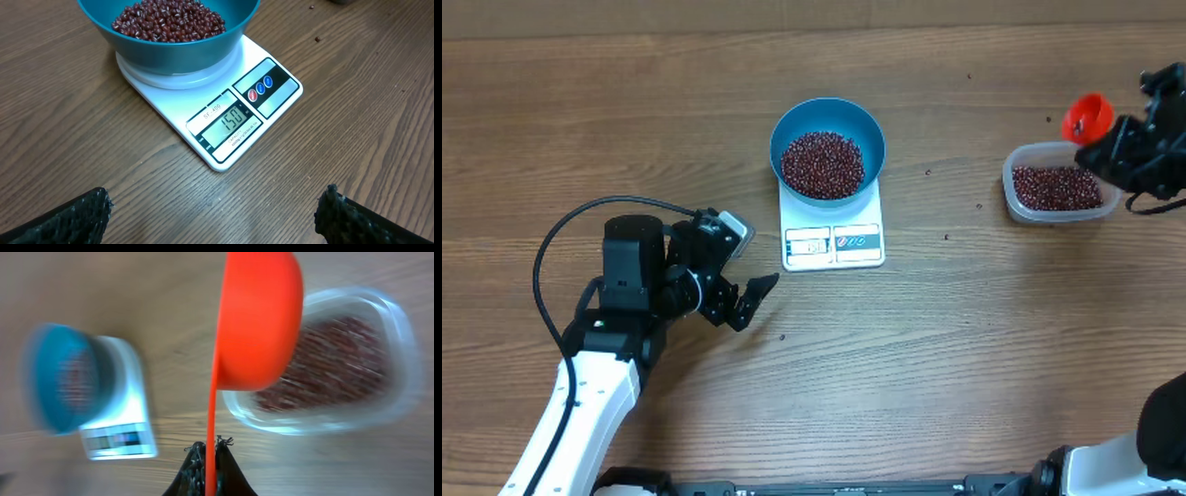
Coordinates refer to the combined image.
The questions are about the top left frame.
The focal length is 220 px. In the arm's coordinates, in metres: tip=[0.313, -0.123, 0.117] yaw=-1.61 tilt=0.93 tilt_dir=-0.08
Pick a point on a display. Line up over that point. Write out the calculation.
Display: pixel (227, 123)
Going straight down, the gripper lands at: (207, 219)
Offset right in the picture ≈ 0.017 m
Offset up in the picture ≈ 0.092 m
Picture right, in the arm's axes = (cos(yaw), sin(yaw)) = (cos(-1.61), sin(-1.61)) = (-0.039, -0.999)
Picture up, in the arm's axes = (-sin(yaw), cos(yaw)) = (0.999, -0.039)
Move = offset right * picture right + offset up * picture up = 0.017 * (-0.039, -0.999) + 0.092 * (0.999, -0.039) = (0.091, -0.021) m
New position = tip + move = (0.313, -0.123) + (0.091, -0.021) = (0.404, -0.144) m
Distance to move = sqrt(0.091^2 + (-0.021)^2) = 0.093 m
Lined up before moving (within 0.02 m)? 0.093 >= 0.02, so no
